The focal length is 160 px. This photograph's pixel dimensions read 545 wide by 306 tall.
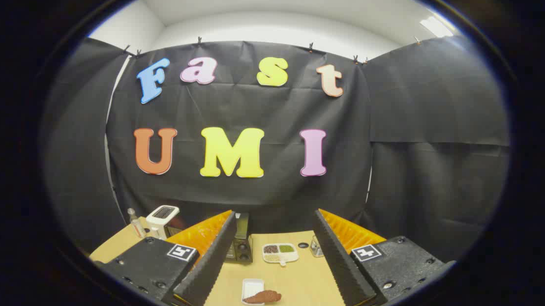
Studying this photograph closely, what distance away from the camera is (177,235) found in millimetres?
86

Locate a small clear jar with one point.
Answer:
(316, 248)

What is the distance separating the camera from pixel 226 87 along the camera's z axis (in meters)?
0.83

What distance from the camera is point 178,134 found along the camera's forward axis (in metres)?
0.79

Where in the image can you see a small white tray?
(251,286)

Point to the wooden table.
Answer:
(302,286)

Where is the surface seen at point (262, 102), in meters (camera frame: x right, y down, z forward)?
(-0.059, -0.336, 0.866)

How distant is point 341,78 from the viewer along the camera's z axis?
2.972 ft

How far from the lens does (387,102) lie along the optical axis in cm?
75.2

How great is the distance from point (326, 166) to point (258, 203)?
46.8 centimetres

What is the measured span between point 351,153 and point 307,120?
1.221 ft

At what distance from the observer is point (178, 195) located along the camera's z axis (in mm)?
771

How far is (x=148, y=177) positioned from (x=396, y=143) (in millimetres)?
1497

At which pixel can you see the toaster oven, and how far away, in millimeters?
[240,245], 463 millimeters

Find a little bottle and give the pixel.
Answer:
(136, 224)

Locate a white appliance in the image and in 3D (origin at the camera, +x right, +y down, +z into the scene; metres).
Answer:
(162, 216), at (-0.543, 0.358, 0.572)

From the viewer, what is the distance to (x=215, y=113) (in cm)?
82.8

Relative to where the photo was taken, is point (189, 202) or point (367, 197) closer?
point (189, 202)

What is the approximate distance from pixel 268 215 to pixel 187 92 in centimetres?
96.3

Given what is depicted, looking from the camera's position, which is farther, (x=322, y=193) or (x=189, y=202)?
(x=322, y=193)

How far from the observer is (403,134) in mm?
659

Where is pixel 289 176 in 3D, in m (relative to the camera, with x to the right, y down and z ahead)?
(0.097, 0.148, 0.876)
